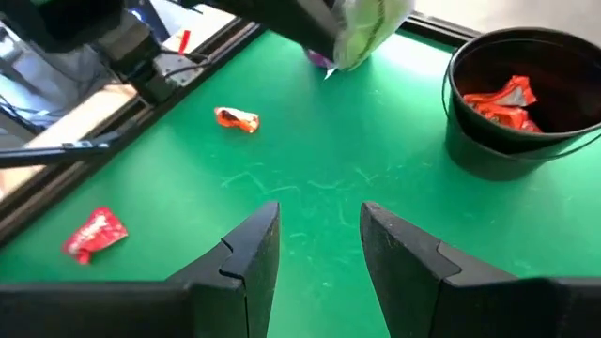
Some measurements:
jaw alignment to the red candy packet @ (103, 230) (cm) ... 28 to the left, then 17 down
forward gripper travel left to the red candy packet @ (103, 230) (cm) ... 27
